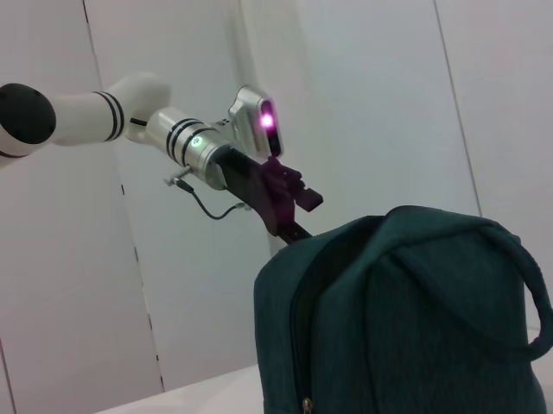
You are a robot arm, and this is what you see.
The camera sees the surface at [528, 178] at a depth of 63.3 centimeters.
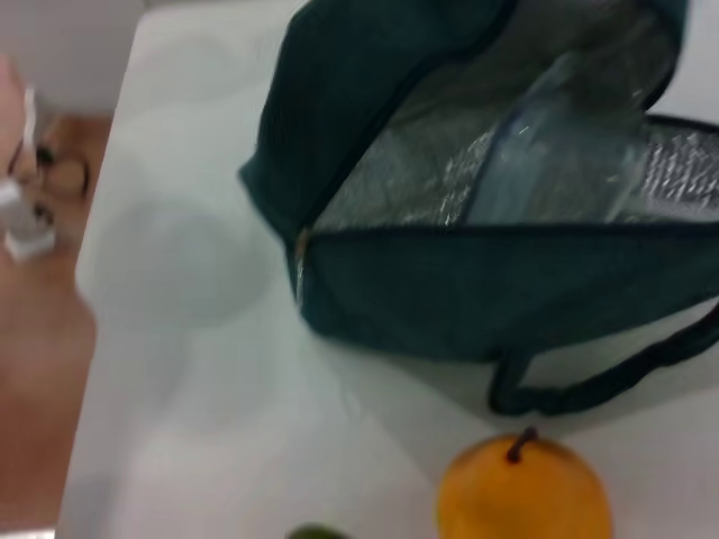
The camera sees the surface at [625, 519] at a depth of 33.4 centimeters.
